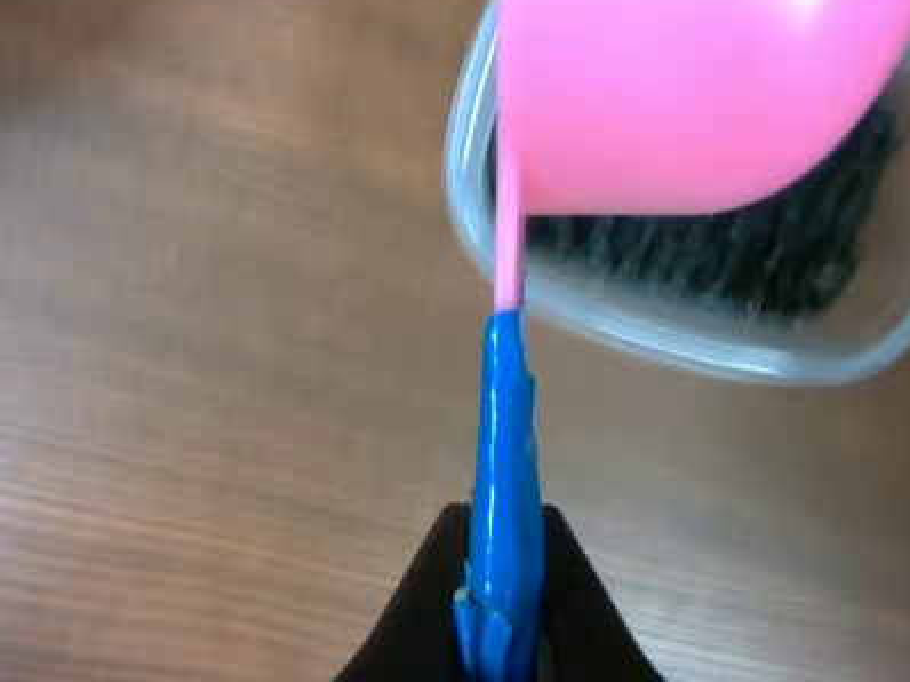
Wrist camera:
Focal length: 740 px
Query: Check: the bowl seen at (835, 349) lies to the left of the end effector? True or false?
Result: False
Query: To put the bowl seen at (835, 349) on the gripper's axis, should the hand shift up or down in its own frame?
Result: You'd move down.
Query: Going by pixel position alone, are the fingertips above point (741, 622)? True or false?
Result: True.
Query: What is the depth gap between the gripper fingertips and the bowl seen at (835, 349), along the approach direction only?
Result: Estimated 5.2 in.
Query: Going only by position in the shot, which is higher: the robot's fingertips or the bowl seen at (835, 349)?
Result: In the shot, the bowl seen at (835, 349) appears higher than the robot's fingertips.
